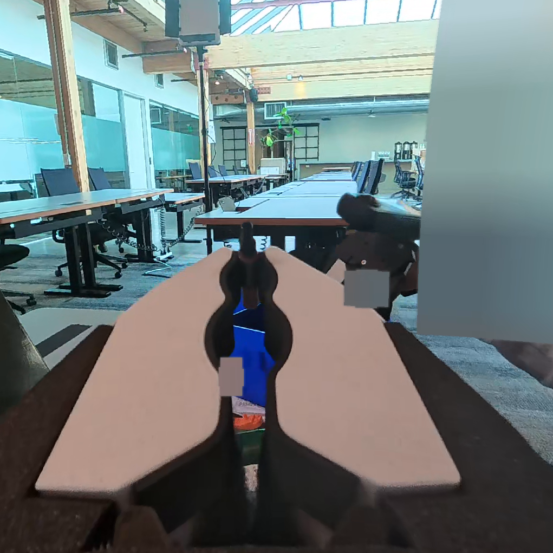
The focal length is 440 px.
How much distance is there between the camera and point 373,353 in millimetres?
88

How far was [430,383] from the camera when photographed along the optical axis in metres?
0.082

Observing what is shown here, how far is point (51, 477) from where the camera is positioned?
6.3 centimetres

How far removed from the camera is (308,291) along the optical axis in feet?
0.348

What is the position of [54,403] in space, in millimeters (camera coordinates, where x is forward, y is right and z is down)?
(75, -40, 23)

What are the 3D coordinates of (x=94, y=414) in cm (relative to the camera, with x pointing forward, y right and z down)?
(7.3, -3.2, 2.4)

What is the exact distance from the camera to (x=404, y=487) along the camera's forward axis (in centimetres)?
6.4

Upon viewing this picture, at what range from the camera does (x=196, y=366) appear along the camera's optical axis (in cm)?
8.3

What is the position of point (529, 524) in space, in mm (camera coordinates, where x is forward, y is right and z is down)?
(60, 34, 34)

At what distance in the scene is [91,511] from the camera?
59 millimetres

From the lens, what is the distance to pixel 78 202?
309.8 centimetres

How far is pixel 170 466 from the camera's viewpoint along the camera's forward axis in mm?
65
